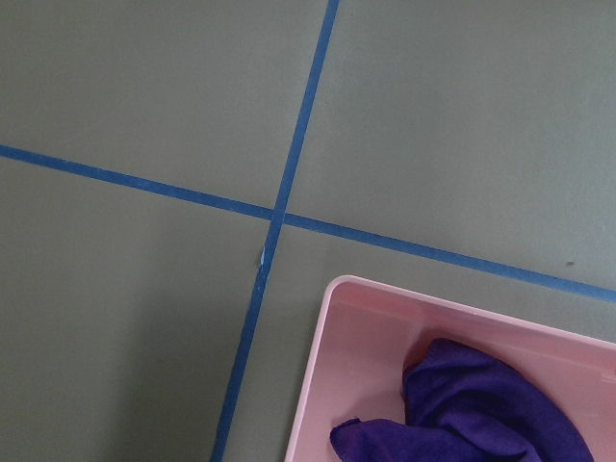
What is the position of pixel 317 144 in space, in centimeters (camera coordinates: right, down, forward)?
(0.7, -7.7, 40.6)

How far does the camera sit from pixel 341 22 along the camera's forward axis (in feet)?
1.417

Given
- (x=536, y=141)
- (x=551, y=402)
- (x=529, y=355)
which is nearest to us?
(x=551, y=402)

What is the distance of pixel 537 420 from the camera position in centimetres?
34.6

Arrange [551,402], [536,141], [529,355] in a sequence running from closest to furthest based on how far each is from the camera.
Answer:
[551,402] < [529,355] < [536,141]

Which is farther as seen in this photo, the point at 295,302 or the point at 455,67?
the point at 455,67

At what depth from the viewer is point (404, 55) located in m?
0.428

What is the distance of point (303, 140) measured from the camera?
1.333 feet

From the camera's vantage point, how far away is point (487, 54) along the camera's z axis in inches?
17.02

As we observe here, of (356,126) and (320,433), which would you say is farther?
(356,126)

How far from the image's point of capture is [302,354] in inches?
14.53

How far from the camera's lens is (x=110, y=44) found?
0.417 m

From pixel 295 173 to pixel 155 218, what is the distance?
12.8 cm

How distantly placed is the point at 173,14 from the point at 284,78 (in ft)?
0.409

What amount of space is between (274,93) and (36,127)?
216 millimetres

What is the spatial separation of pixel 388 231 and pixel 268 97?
0.166 meters

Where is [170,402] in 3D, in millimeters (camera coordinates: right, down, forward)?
(-111, 139, 357)

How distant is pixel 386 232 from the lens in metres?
0.393

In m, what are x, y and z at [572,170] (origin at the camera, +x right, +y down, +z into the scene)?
(0.244, -0.054, 0.412)

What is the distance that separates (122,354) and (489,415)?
29.6 centimetres

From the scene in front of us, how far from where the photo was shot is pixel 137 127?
15.81 inches

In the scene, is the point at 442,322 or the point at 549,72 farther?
the point at 549,72

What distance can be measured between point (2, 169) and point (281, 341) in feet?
0.938
